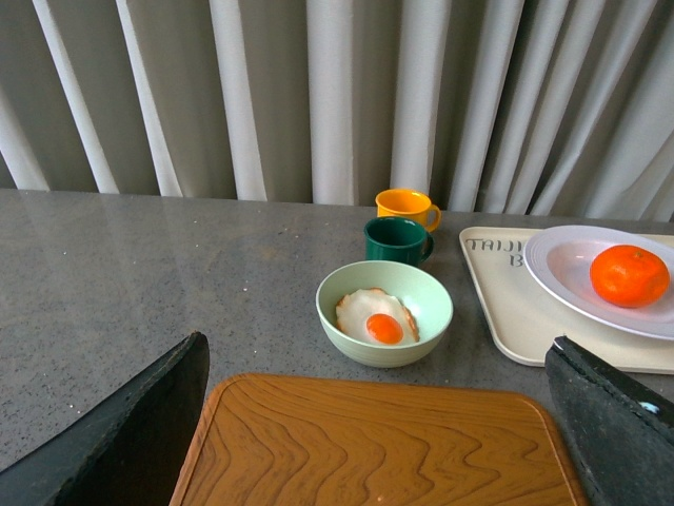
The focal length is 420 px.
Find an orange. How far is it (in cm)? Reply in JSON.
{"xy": [628, 276], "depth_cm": 44.3}
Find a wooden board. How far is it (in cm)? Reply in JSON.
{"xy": [279, 440], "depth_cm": 32.3}
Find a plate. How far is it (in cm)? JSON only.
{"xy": [560, 253], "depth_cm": 55.6}
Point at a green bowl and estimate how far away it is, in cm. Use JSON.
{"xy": [422, 294], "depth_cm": 43.7}
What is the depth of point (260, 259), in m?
0.560
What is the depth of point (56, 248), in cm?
58.5
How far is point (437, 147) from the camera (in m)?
0.659
